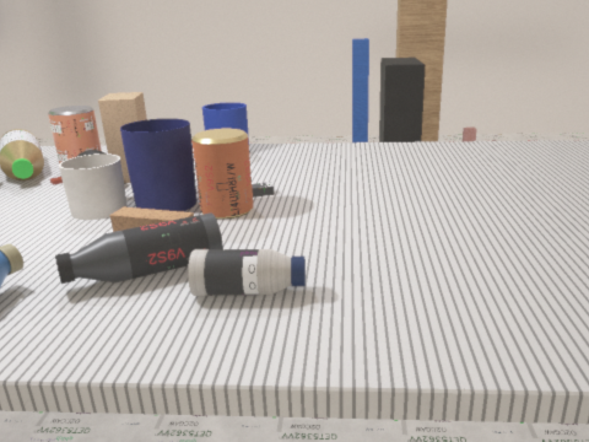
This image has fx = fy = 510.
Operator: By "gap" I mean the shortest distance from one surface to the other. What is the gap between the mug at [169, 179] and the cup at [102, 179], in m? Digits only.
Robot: 0.009
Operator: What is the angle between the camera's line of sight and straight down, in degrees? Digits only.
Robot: 68
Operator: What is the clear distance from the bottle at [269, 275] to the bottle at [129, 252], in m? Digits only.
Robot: 0.024
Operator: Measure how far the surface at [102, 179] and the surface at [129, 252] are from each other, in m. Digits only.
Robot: 0.221
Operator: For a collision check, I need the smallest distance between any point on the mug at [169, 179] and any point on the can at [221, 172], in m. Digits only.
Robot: 0.015
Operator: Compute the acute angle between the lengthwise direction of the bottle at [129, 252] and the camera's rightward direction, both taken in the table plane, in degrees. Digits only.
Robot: 25
